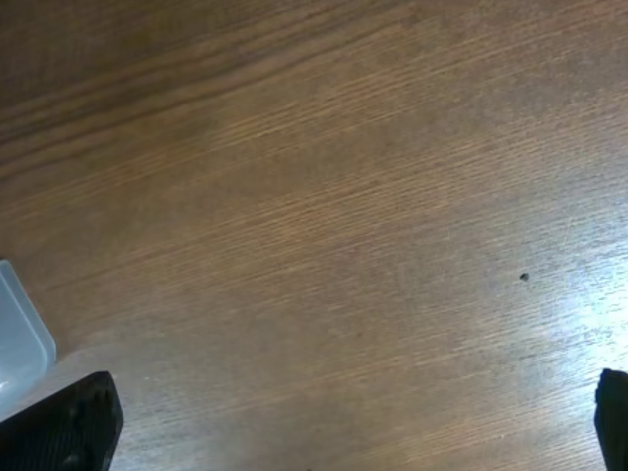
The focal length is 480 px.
please estimate depth for the spot at pixel (331, 284)
10.7 inches
what is distance between the spot at pixel (606, 321) and the spot at pixel (357, 152)
6.6 inches
Relative to the camera, is the spot at pixel (72, 296) nearer than the spot at pixel (347, 149)? (Y/N)
N
What depth does the camera see the spot at pixel (357, 152) at?
10.0 inches
Estimate the true distance between the spot at pixel (331, 284) and the spot at pixel (72, 296).
6.2 inches
Tell me the distance between the camera and the spot at pixel (441, 160).
9.8 inches
